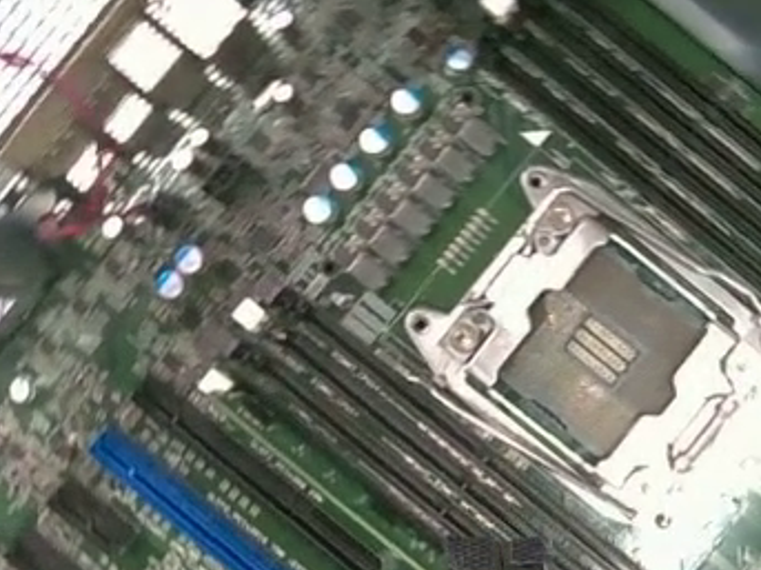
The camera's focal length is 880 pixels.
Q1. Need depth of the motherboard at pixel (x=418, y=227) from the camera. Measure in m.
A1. 0.261 m.

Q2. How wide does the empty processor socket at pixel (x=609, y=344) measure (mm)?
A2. 87 mm.

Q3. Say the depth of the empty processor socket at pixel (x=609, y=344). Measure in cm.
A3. 26.4 cm.

